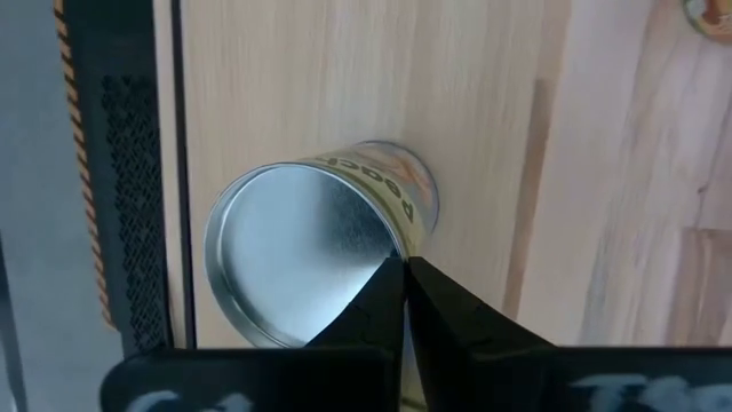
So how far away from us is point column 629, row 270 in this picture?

24.5 centimeters

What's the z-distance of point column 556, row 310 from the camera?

25.7 centimeters

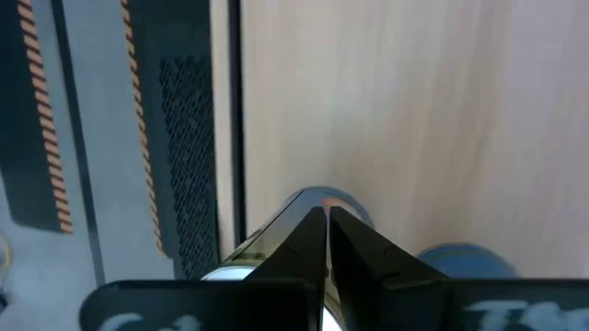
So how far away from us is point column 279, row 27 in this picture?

17.3 centimeters

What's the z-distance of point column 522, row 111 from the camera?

14.6 centimeters

